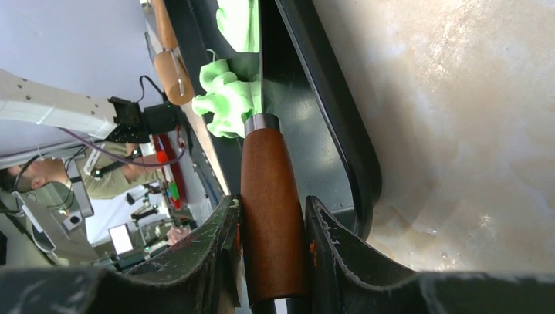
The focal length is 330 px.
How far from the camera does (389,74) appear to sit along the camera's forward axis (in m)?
0.130

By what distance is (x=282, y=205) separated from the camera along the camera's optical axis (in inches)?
5.15

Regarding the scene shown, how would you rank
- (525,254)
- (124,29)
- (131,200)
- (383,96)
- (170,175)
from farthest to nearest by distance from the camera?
(131,200), (170,175), (124,29), (383,96), (525,254)

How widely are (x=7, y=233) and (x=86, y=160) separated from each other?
4.455 meters

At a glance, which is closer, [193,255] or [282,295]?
[193,255]

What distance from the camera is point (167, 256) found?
8.3cm

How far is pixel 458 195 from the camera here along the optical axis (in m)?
0.117

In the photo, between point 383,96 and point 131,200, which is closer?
point 383,96

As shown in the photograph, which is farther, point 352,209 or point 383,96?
point 352,209

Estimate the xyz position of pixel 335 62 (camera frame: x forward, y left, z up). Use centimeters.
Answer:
(15.7, -2.7, 4.4)

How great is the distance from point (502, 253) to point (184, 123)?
0.629m

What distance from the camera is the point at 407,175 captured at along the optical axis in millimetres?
138

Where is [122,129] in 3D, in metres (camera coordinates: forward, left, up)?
(0.656, 0.302, 0.053)

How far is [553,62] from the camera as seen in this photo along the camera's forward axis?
7.9cm

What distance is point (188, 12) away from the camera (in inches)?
14.95

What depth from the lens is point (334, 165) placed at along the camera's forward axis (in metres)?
0.190

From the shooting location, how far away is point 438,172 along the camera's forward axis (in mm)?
122

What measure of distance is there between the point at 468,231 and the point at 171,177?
1024 millimetres

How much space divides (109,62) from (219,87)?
76.4 centimetres

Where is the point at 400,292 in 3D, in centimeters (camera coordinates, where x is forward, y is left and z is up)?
(4.2, -1.6, -1.7)

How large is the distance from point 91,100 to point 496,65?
0.659 metres

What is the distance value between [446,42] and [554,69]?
0.105 feet

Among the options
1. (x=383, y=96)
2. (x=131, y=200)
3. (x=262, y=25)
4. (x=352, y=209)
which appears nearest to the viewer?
(x=383, y=96)
